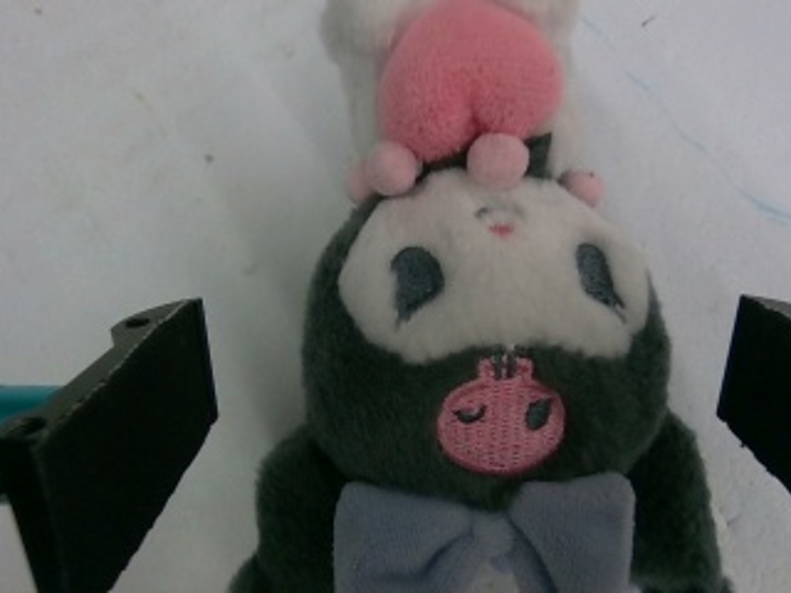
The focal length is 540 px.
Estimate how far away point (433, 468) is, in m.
0.081
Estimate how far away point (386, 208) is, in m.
0.089
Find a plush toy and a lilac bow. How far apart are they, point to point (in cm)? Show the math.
Plush toy: pixel (485, 468), depth ≈ 8.0 cm
Lilac bow: pixel (421, 544), depth ≈ 8.0 cm
Difference across the image ≈ 1.5 cm
Depth difference = 8.0 − 8.0 = 0.0 cm
Distance = √(difference across the image² + depth difference²) = √(1.5² + 0.0²) = 1.5 cm
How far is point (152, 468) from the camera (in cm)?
7.4
